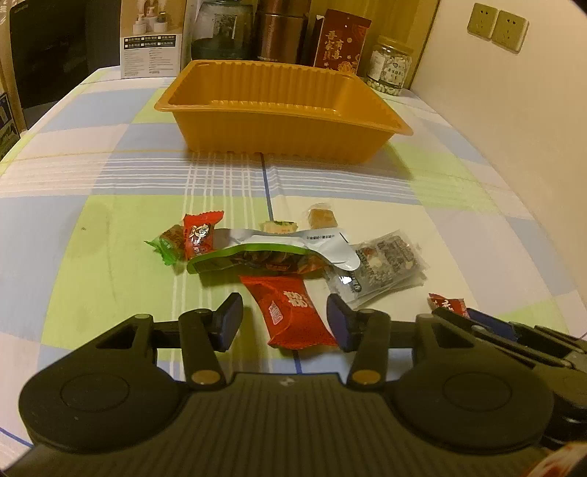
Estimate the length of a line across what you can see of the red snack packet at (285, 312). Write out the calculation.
True size ≈ 3.1 cm
Edge pixels: (264, 321), (312, 301)
Size in the image = √((312 - 264)² + (321 - 301)²) = 52 px
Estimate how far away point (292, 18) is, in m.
0.425
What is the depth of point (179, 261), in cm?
18.7
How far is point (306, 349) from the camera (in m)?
0.161
